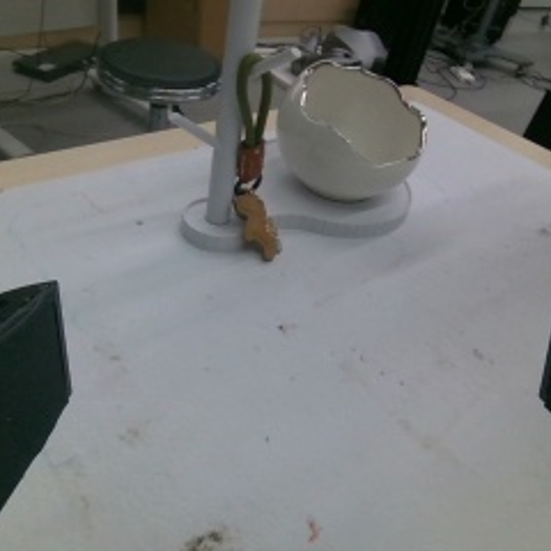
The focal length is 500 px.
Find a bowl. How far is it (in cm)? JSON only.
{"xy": [350, 122], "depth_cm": 48.9}
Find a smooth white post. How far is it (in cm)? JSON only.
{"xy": [235, 47], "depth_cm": 32.4}
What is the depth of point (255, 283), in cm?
38.6
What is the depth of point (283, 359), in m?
0.334
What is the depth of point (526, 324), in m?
0.398
